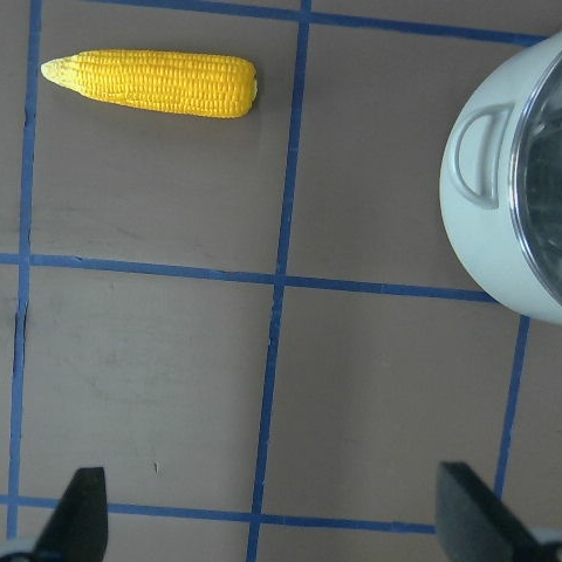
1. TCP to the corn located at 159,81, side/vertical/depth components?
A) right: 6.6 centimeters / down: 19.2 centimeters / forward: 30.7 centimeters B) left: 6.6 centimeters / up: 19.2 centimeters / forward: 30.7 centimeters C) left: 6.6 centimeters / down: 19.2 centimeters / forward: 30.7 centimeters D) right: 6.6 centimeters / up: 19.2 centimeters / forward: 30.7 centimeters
B
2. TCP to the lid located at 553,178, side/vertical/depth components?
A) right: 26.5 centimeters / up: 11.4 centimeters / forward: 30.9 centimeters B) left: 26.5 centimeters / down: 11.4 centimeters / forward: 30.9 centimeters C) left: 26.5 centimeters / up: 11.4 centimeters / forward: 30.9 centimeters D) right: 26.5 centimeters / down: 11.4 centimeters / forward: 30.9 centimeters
A
